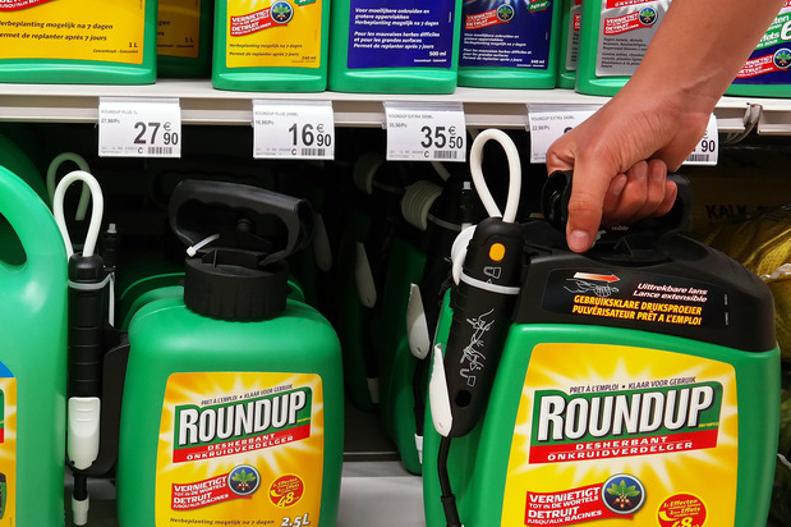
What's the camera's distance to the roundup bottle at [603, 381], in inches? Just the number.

47.7

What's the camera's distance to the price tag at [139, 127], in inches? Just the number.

50.0

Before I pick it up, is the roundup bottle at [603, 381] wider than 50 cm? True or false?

False.

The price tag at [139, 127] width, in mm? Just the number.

62

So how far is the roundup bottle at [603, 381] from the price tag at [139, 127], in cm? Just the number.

39.0

